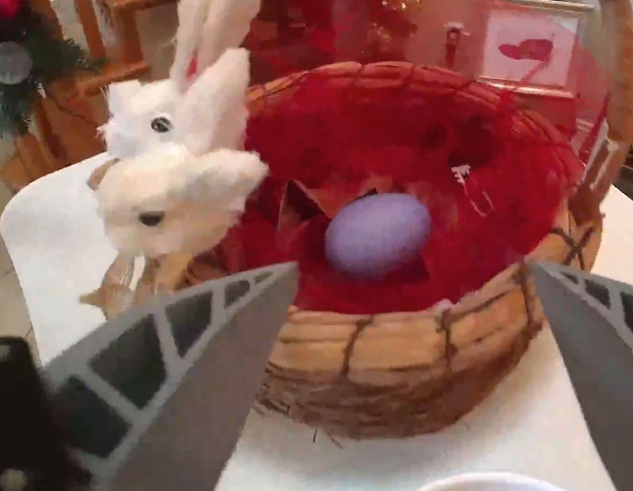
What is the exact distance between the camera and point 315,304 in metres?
0.257

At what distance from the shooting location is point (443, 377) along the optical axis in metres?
0.226

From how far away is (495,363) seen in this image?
0.814 feet

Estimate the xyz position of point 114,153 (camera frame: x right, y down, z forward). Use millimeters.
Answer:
(-99, -43, 262)

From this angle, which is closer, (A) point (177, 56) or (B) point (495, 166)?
(A) point (177, 56)

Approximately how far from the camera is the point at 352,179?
315mm

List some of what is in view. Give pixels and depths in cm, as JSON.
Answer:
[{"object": "purple easter egg", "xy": [377, 237], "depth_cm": 24.7}]

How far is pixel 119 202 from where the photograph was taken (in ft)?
0.725

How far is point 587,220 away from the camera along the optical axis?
24.2 centimetres

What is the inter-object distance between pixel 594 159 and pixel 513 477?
14.7cm

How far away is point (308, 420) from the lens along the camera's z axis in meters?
0.295

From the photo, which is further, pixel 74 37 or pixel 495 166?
pixel 74 37

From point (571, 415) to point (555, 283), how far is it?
0.246m

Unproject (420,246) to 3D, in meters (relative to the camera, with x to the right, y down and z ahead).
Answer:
(0.048, 0.002, 0.251)

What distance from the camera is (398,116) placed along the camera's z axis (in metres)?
0.344

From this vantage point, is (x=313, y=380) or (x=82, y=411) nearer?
(x=82, y=411)

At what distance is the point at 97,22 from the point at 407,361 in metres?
1.438

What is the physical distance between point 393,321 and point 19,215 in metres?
0.367
